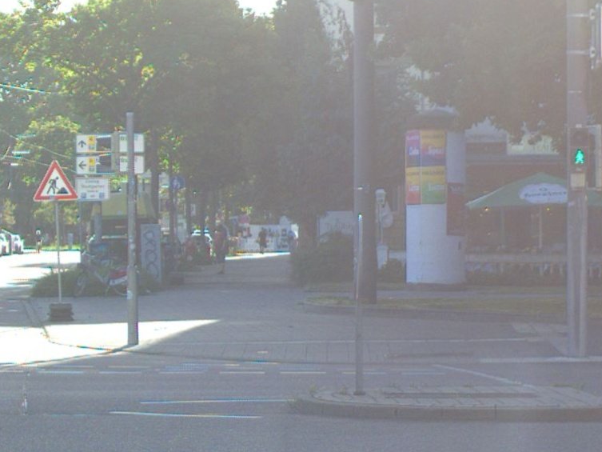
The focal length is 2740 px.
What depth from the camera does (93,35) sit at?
7326 centimetres

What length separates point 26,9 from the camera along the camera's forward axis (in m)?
75.6

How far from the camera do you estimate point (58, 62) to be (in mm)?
76248

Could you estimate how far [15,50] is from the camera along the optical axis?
249ft

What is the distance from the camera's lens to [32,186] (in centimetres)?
5058

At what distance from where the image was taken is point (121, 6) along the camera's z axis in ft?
241

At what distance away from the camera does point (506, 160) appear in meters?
77.8

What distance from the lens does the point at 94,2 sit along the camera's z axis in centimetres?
7468
